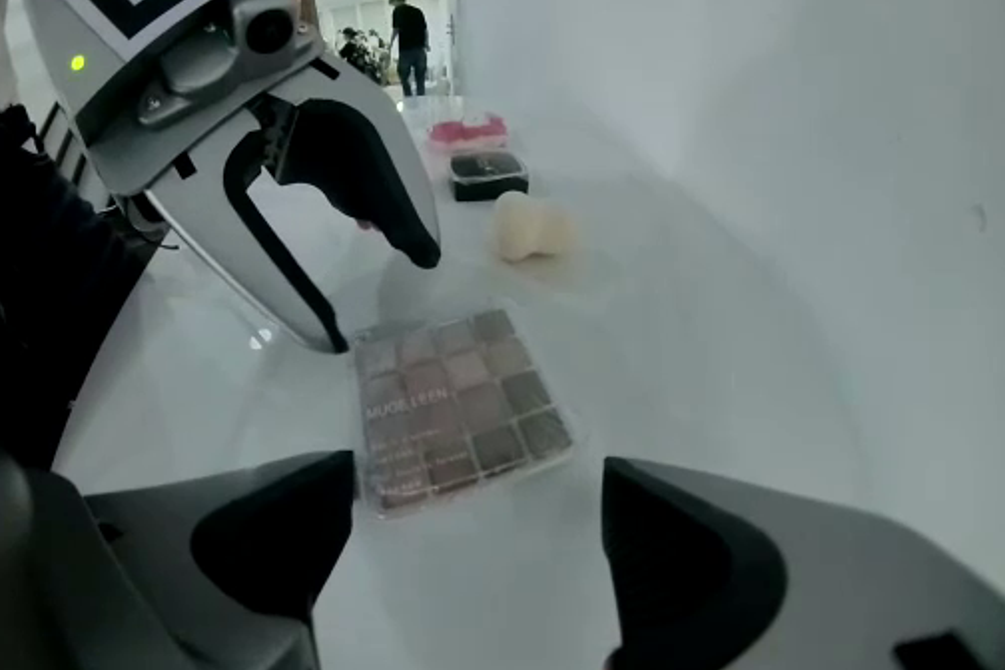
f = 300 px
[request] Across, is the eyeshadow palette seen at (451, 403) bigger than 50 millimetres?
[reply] Yes.
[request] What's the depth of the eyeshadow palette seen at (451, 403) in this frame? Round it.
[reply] Roughly 12 centimetres.
